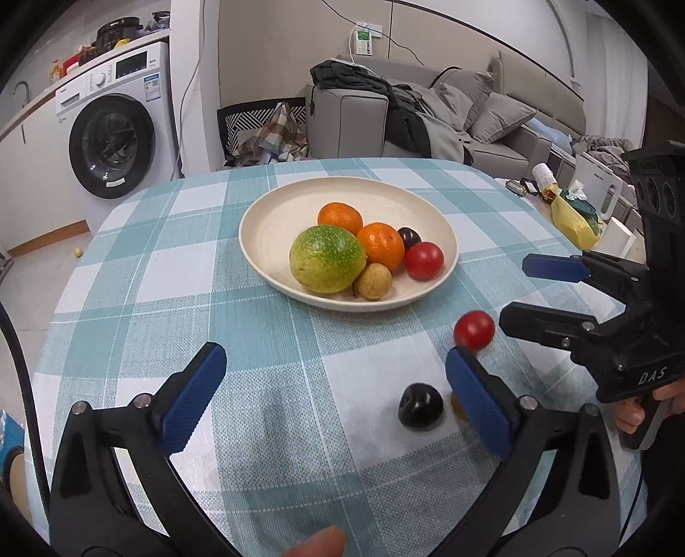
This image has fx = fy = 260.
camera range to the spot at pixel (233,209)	345 millimeters
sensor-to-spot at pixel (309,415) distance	157 millimeters
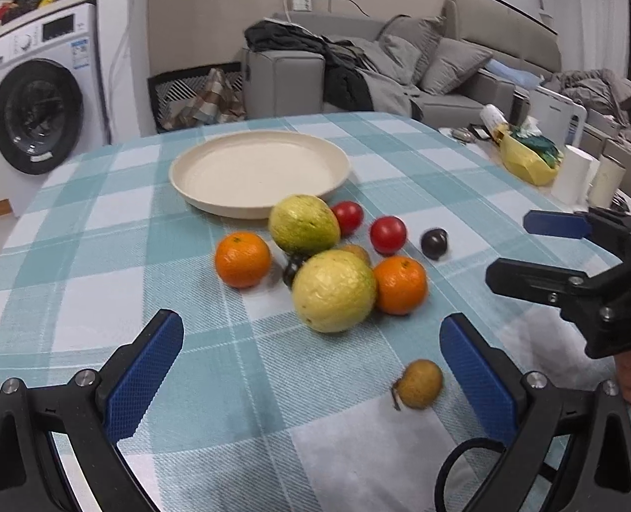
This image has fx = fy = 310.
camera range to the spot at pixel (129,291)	211 millimeters
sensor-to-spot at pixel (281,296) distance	224 millimeters
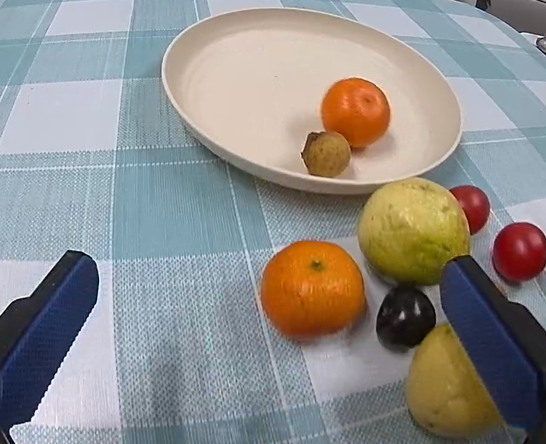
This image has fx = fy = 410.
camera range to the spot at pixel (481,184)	284 millimeters
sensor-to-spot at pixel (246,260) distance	223 millimeters
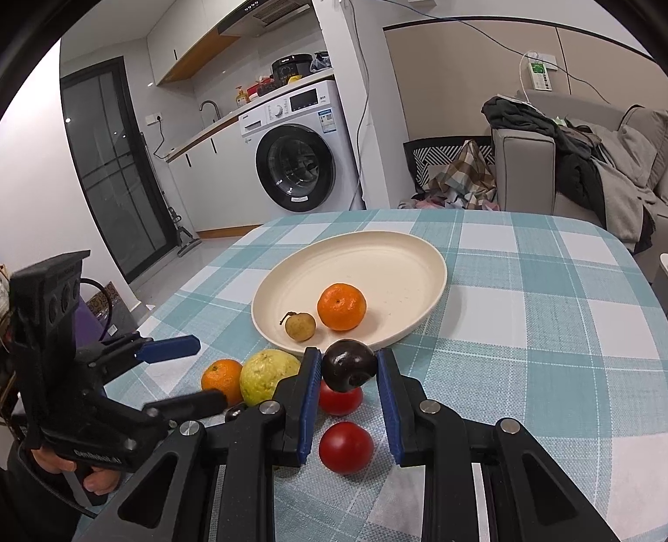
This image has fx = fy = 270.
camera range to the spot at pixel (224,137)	1744 millimeters
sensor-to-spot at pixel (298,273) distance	334 millimeters
